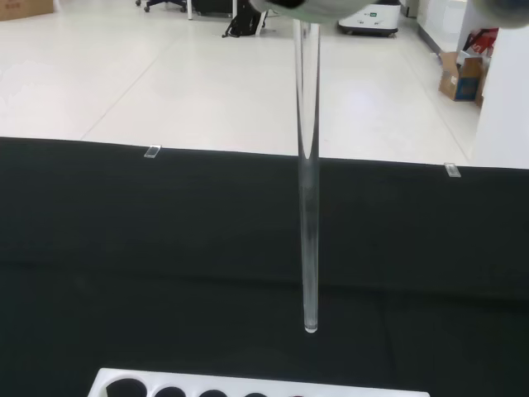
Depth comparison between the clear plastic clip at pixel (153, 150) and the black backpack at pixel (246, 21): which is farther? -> the black backpack
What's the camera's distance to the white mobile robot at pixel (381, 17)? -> 4.625 metres
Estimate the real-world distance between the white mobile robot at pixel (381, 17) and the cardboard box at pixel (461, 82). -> 1.560 metres
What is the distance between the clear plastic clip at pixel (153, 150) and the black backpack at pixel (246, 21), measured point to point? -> 3.762 metres
